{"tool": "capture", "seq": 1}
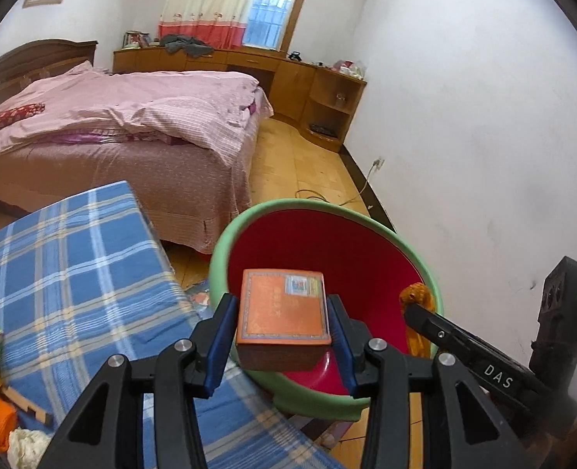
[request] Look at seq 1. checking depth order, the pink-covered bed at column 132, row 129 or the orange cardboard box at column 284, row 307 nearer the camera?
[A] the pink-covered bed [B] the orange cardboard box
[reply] B
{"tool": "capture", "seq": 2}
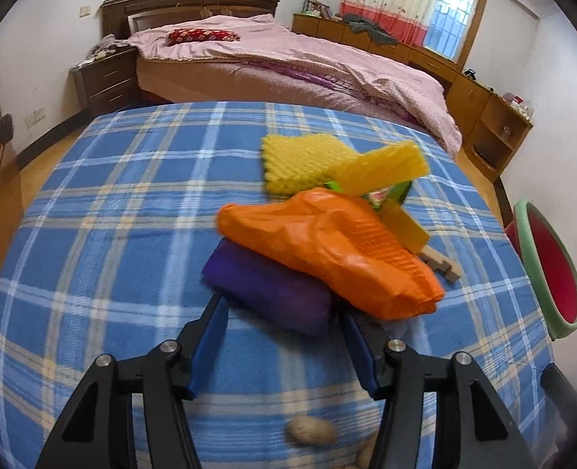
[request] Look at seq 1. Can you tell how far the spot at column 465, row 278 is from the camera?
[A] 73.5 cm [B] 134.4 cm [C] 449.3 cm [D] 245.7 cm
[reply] A
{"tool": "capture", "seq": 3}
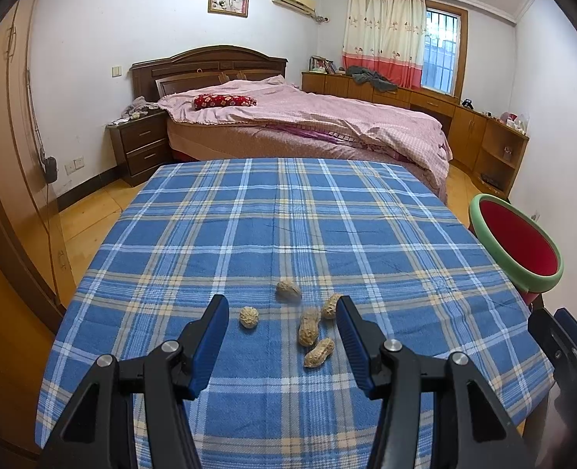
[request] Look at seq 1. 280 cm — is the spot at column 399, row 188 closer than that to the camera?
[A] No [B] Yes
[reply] B
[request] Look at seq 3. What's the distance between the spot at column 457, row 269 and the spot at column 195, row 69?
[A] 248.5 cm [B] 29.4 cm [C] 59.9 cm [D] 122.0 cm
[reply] A
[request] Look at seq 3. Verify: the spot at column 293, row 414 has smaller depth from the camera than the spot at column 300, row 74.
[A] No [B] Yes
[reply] B
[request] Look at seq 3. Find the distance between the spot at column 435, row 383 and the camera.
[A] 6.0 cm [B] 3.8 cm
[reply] A
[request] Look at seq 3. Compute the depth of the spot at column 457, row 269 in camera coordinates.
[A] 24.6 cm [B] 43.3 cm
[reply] A
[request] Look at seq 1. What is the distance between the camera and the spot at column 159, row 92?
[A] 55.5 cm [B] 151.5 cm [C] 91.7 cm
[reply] C
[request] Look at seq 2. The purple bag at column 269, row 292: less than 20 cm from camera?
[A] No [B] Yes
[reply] B
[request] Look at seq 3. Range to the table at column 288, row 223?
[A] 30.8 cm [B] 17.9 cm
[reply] A
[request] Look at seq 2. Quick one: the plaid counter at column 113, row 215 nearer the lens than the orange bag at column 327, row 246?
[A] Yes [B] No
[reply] B
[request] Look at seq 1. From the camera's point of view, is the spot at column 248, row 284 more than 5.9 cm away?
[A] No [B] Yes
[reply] B
